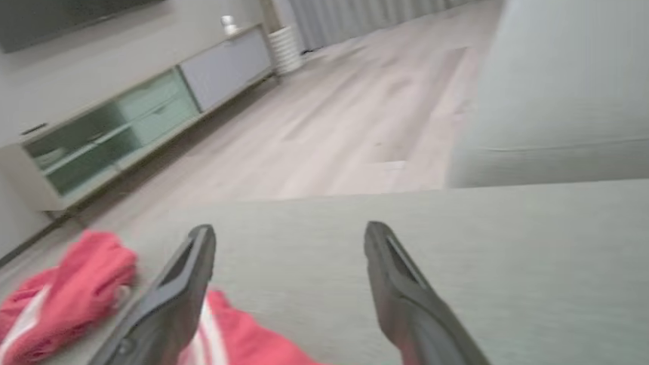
Looking through the camera, pixel column 633, row 19 is about 0.57 meters away.
From the viewpoint of this photo, pixel column 346, row 95 is 2.10 meters away.
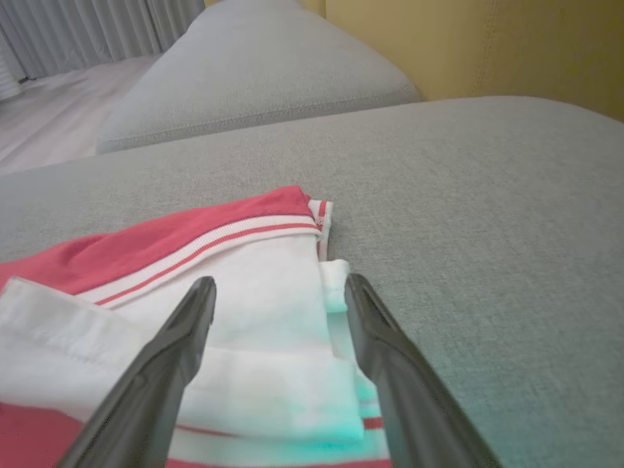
Looking through the camera, pixel column 555, row 31 is about 0.44 meters away.
From the viewpoint of this photo, pixel column 89, row 28 is 2.86 meters away.
